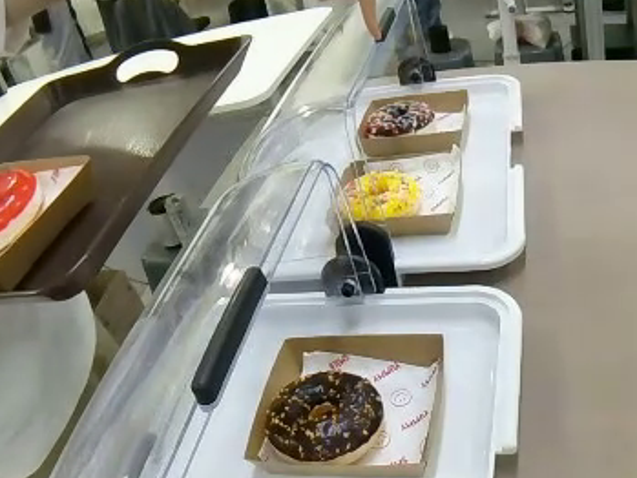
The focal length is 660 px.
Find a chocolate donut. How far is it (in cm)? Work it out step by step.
Position in the image: (323, 418)
Edges: (267, 417), (382, 417)
Span in the image = 382 − 267 = 115 px
Actual span ≈ 9.0 cm
Distance from the camera = focal length × actual span / span in the image = 660 × 9.0 / 115 = 51.7 cm
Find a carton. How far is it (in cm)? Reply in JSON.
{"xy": [446, 103], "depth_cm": 90.4}
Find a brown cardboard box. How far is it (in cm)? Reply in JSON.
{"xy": [396, 349], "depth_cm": 56.0}
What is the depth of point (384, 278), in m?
0.61
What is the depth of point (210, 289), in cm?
39.9
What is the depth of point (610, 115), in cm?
83.6
